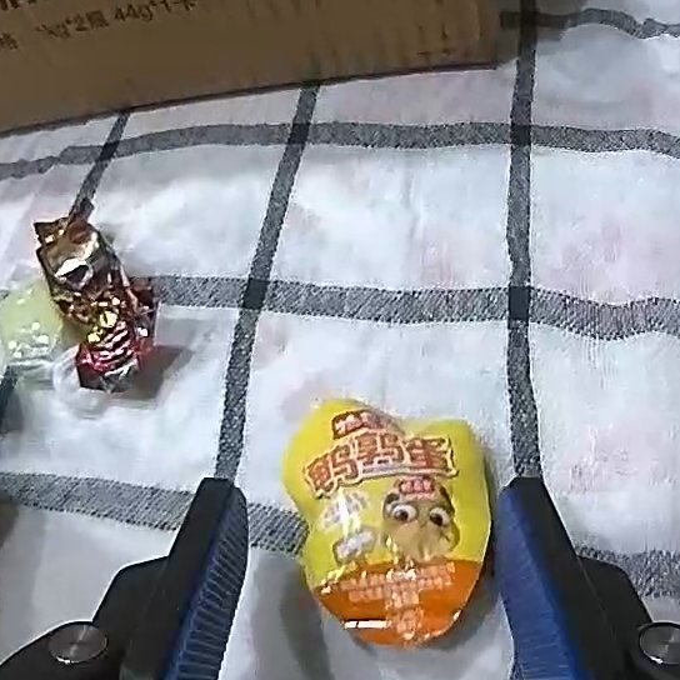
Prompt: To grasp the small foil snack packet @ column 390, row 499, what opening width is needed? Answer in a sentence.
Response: The real-world width of the small foil snack packet @ column 390, row 499 is close to 0.032 m.

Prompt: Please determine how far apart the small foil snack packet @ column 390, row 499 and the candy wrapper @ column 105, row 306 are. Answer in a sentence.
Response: The actual distance between the small foil snack packet @ column 390, row 499 and the candy wrapper @ column 105, row 306 is close to 0.082 m.

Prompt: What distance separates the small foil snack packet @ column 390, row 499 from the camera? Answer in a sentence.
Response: In camera coordinates, the small foil snack packet @ column 390, row 499 has a depth of 0.121 m.

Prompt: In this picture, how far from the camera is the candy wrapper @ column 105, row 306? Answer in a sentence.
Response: From the viewpoint of this photo, the candy wrapper @ column 105, row 306 is 0.165 m away.

